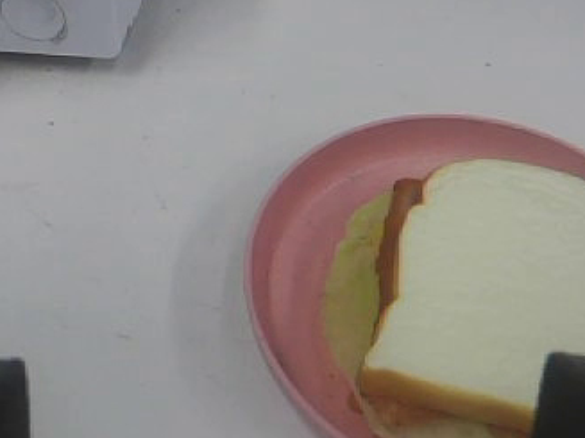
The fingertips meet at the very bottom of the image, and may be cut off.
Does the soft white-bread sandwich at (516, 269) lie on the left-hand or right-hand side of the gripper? I'm going with right.
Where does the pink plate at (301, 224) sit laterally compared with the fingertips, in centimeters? I'd say 1.6 cm to the right.
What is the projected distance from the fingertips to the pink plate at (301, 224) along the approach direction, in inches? The pink plate at (301, 224): 12.4 in.
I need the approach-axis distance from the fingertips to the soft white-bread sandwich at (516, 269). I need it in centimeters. Around 24.9 cm forward.
